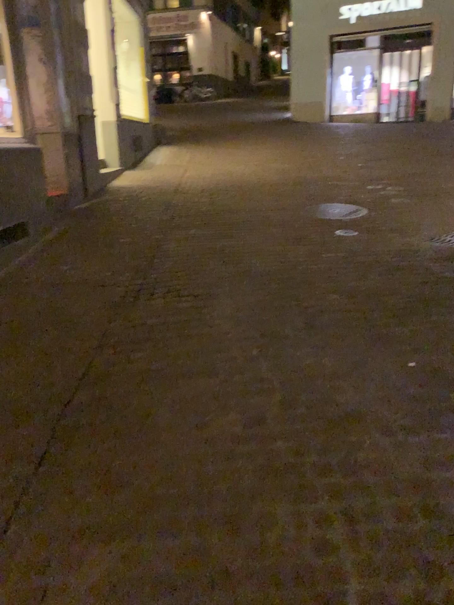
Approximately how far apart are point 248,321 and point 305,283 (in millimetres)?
728

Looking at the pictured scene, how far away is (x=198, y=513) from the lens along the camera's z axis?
5.52 ft

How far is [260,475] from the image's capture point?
1.84 metres

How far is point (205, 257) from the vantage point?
4.20m

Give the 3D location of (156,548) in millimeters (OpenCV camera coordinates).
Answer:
(-219, 790, 1561)

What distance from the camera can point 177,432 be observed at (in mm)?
2086

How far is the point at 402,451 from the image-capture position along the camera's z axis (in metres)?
1.96

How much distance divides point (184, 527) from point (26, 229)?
3823 millimetres

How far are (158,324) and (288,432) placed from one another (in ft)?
4.19

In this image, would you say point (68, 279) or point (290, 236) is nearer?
point (68, 279)

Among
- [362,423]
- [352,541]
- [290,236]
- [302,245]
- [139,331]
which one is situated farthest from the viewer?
[290,236]

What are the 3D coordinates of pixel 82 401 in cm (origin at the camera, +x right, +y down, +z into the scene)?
(-67, 49, 233)

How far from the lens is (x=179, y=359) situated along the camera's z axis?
8.75ft

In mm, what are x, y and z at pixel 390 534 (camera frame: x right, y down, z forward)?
(523, 759, 1590)

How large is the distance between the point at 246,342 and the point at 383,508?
1275 mm

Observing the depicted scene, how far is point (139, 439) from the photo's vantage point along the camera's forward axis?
6.74 ft

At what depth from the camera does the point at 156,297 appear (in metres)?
3.45

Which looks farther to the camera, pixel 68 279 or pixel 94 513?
pixel 68 279

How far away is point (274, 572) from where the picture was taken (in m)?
1.46

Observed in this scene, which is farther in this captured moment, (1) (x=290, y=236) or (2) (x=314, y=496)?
(1) (x=290, y=236)

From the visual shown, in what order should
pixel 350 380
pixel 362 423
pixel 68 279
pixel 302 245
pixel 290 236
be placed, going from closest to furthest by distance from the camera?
pixel 362 423 → pixel 350 380 → pixel 68 279 → pixel 302 245 → pixel 290 236

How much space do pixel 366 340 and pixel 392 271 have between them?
116 centimetres

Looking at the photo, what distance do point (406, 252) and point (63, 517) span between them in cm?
338
